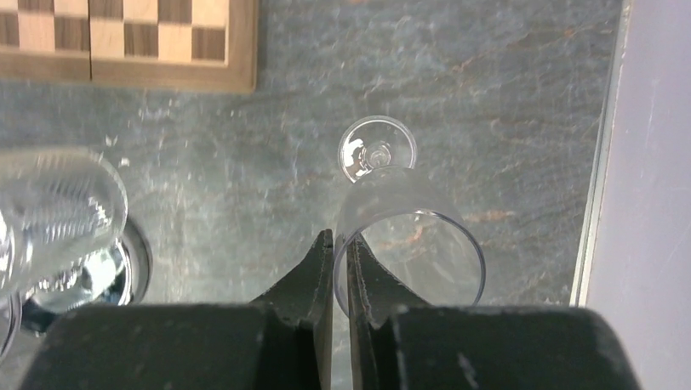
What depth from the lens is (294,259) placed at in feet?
1.284

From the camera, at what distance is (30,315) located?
360mm

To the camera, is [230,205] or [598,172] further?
[598,172]

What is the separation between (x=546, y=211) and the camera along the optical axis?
0.411 meters

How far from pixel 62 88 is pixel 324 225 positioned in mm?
288

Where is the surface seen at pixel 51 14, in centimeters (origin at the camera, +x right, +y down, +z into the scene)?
(-25.9, -16.0, 32.0)

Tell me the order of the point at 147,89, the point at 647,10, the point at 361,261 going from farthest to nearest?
the point at 647,10 > the point at 147,89 > the point at 361,261

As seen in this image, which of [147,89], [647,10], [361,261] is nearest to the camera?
[361,261]

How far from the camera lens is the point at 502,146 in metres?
0.397

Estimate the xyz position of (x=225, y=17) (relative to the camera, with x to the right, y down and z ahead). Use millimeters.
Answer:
(-110, -163, 335)

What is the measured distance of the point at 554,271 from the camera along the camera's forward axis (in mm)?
420

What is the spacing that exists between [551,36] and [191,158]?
1.308 ft

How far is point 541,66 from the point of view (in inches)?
15.41

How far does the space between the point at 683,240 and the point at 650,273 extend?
0.050 m

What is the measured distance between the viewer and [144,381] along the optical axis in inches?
1.18

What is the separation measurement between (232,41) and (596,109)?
15.31 inches

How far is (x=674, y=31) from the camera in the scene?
374 mm

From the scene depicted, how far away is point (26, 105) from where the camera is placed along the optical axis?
35.0 centimetres

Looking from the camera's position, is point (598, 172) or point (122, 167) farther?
point (598, 172)

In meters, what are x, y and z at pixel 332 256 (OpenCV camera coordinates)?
(-0.004, 0.019, 0.112)

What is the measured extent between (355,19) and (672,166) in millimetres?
354

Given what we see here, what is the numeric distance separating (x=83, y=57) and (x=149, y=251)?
19.2cm
